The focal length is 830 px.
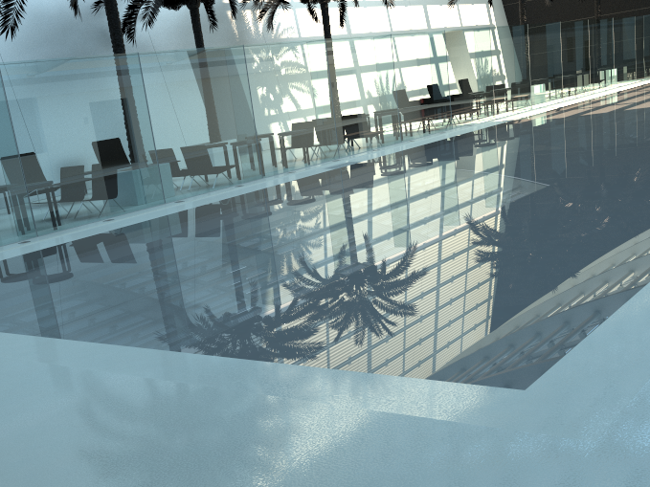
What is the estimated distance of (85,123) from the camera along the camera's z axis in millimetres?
13951

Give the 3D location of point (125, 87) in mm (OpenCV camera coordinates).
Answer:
(-3438, -2662, 14666)

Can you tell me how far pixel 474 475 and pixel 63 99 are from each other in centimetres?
1175

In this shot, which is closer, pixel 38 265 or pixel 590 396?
pixel 590 396

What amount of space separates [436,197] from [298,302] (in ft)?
17.5

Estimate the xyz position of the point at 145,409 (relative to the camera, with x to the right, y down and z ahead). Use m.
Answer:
(-1.03, 0.95, 4.64)

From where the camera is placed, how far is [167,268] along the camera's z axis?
30.2 ft

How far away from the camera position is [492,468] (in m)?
3.43

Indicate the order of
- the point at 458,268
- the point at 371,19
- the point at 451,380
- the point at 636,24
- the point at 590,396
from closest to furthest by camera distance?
1. the point at 590,396
2. the point at 451,380
3. the point at 458,268
4. the point at 371,19
5. the point at 636,24

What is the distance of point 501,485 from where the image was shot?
3.27 meters

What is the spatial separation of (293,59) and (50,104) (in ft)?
21.3

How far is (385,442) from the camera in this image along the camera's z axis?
12.5 feet

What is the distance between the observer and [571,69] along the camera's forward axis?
104 ft

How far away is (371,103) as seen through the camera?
2097cm

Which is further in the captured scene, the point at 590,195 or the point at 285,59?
the point at 285,59

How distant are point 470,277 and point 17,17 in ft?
40.4

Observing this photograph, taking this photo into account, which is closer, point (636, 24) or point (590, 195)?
point (590, 195)

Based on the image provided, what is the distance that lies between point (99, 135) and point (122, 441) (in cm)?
1071

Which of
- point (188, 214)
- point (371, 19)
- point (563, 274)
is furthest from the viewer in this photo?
point (371, 19)

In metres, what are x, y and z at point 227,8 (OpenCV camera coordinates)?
(-3.07, -7.26, 27.02)

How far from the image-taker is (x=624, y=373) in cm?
438

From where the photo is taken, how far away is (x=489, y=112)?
26272mm

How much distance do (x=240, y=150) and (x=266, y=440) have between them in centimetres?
1344
